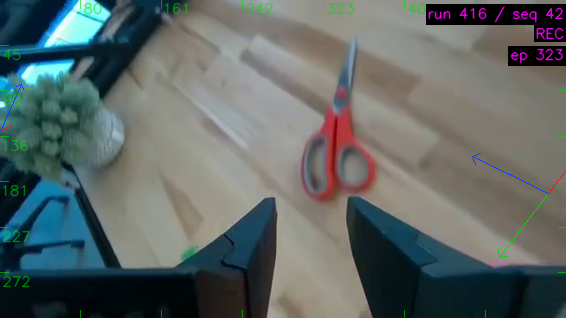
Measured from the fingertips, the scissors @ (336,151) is 19.0 centimetres away.
